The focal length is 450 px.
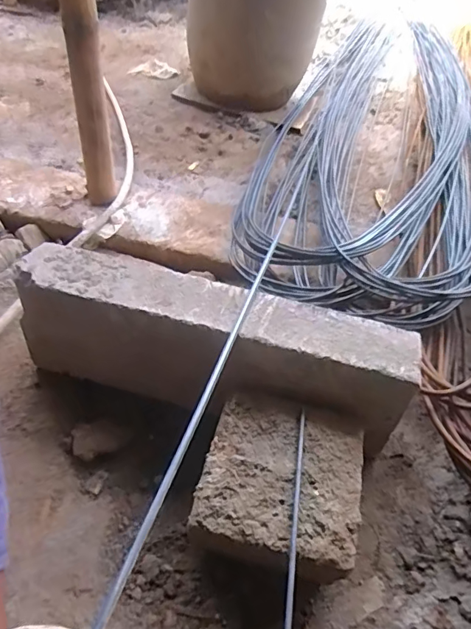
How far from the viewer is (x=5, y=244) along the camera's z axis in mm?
1007

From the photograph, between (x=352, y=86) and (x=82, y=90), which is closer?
(x=82, y=90)

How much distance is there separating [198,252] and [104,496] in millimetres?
562

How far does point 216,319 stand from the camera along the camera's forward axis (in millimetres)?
635

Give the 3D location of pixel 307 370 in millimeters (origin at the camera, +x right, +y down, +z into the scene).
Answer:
(96, 75, 611)

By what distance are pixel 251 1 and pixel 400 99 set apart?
0.99 meters

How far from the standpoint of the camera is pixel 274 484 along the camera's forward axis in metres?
0.57

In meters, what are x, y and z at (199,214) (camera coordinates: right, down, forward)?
(-0.090, -0.252, 1.144)

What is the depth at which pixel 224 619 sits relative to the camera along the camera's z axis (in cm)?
57.7

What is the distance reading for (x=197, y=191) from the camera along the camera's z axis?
1.29 meters

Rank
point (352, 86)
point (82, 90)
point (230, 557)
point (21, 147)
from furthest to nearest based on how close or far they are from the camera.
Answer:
point (352, 86) → point (21, 147) → point (82, 90) → point (230, 557)

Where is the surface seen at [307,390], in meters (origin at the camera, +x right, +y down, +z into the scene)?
(0.099, 0.104, 0.620)

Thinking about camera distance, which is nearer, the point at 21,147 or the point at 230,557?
the point at 230,557

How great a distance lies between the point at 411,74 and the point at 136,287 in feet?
7.36

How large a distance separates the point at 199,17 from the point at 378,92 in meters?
0.97

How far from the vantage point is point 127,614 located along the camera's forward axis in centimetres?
55.3

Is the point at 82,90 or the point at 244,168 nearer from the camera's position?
the point at 82,90

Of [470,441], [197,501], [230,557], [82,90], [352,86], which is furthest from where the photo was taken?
[352,86]

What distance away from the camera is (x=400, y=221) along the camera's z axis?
1002mm

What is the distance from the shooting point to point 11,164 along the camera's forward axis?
1.23 metres

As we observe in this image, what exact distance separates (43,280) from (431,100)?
1862 millimetres

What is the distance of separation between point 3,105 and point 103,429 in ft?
4.56

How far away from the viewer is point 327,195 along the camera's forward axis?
130.4cm
